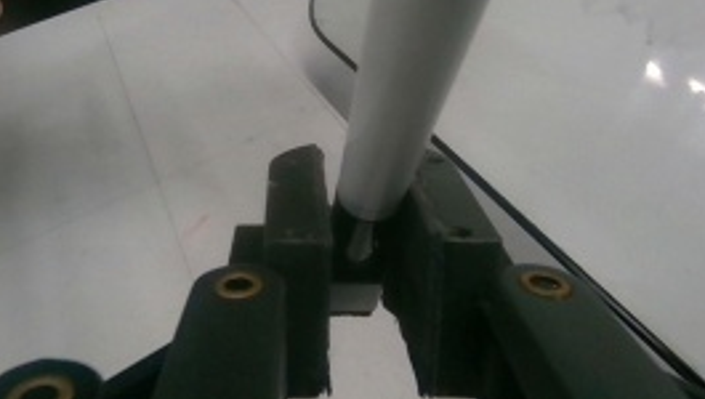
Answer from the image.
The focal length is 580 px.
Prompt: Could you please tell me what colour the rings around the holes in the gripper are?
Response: The rings are a brassy gold colour.

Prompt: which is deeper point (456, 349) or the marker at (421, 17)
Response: point (456, 349)

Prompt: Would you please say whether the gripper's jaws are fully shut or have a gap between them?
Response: The jaws are partly open, with a gap between them.

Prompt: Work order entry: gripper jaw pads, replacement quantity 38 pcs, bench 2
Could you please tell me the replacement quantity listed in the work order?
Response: 38 pcs

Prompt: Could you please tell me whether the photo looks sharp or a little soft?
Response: A little soft and grainy

